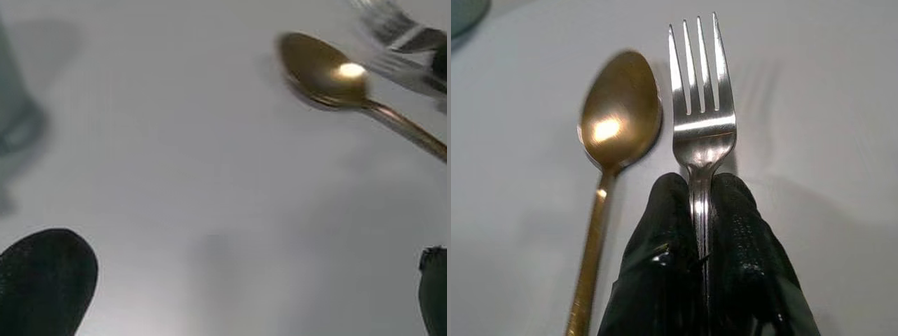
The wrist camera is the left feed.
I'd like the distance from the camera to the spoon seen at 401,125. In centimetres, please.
About 29.1 centimetres
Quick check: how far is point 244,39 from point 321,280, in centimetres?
About 18.9 centimetres
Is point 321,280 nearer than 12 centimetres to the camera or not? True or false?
False
